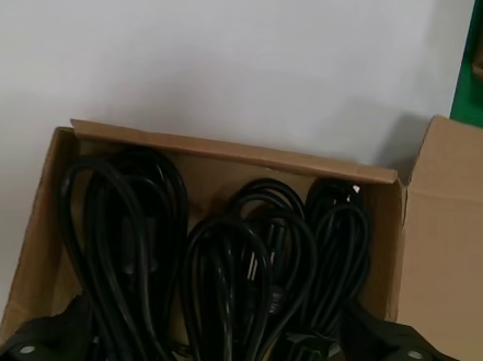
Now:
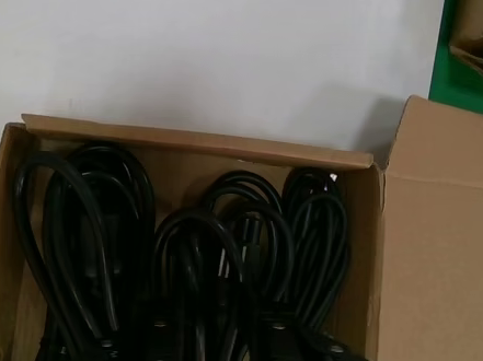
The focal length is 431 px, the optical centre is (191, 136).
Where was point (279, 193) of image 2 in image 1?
[303, 201]
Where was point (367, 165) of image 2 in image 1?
[391, 181]
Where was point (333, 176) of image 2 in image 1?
[356, 188]
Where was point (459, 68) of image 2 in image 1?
[481, 88]
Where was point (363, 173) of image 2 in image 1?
[386, 187]
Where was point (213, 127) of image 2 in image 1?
[242, 135]
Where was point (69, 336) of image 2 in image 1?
[106, 327]
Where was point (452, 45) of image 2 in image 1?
[476, 65]
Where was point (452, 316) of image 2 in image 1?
[464, 327]
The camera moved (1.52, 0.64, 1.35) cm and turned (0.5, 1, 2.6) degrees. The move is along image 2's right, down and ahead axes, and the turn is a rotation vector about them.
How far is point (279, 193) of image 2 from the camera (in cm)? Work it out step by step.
In image 1: (303, 201)
Lens distortion: small
Without the rotation = (303, 201) rotated by (-0.5, -1, -2.6) degrees = (298, 200)
Shift in x = 298 - 279 = 19 px
Pixels from centre = 298 - 191 = 107 px
Depth = (focal length * move right - pixels from centre * move ahead) / shift = (431 * 1.52 - 107 * 1.35) / 19 = (655.12 - 144.45) / 19 = 510.67 / 19 = 26.9 cm
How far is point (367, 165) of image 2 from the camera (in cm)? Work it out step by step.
In image 1: (391, 181)
Lens distortion: small
Without the rotation = (391, 181) rotated by (-0.5, -1, -2.6) degrees = (384, 176)
Shift in x = 384 - 367 = 17 px
Pixels from centre = 384 - 191 = 193 px
Depth = (focal length * move right - pixels from centre * move ahead) / shift = (431 * 1.52 - 193 * 1.35) / 17 = (655.12 - 260.55) / 17 = 394.57 / 17 = 23.2 cm
